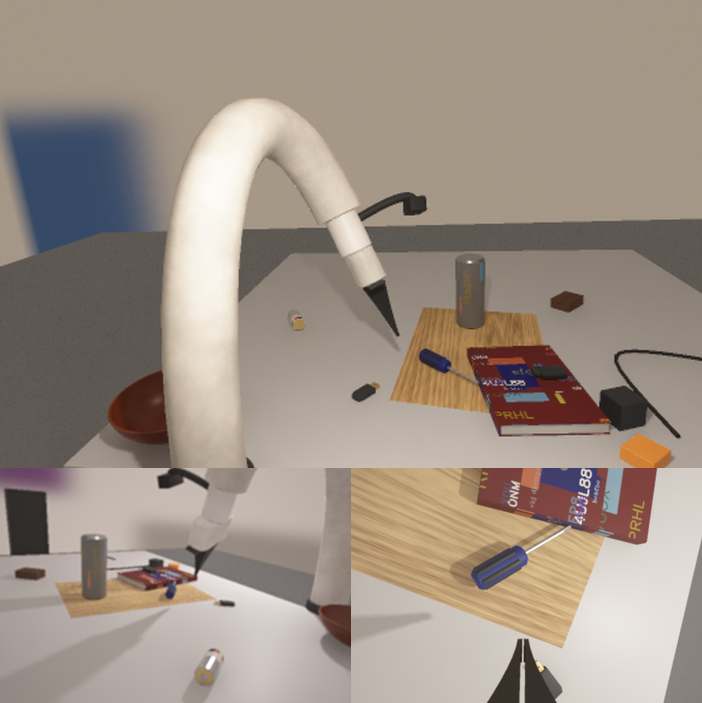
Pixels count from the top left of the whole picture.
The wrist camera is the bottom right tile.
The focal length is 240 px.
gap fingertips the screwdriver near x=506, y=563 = 7.5 centimetres
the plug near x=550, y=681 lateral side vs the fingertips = right
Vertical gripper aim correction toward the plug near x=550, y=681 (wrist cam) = down
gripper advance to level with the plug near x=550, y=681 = 4.2 centimetres
